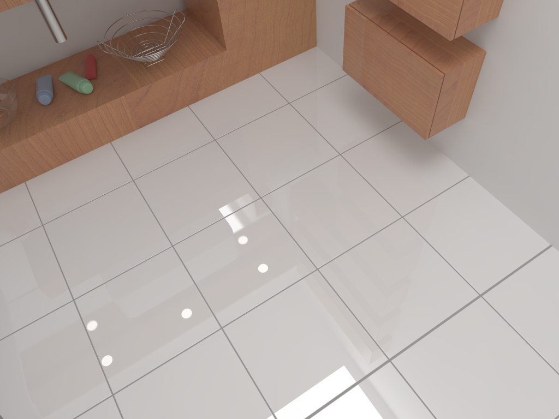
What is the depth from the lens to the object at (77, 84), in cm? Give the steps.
Edge pixels: (61, 75), (92, 90)
Real size across the view ≈ 12.8 cm
Size in pixels = √((92 - 61)² + (90 - 75)²) = 34 px
Focal length ≈ 480 px
Distance = focal length × real size / size in pixels = 480 × 12.8 / 34 = 180.7 cm
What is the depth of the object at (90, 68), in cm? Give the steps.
Edge pixels: (90, 54), (91, 79)
Real size across the view ≈ 9.6 cm
Size in pixels = √((91 - 90)² + (79 - 54)²) = 25 px
Distance = focal length × real size / size in pixels = 480 × 9.6 / 25 = 184.3 cm
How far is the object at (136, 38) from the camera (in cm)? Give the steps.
Edge pixels: (98, 41), (176, 40)
Real size across the view ≈ 29.4 cm
Size in pixels = √((176 - 98)² + (41 - 40)²) = 78 px
Distance = focal length × real size / size in pixels = 480 × 29.4 / 78 = 180.9 cm
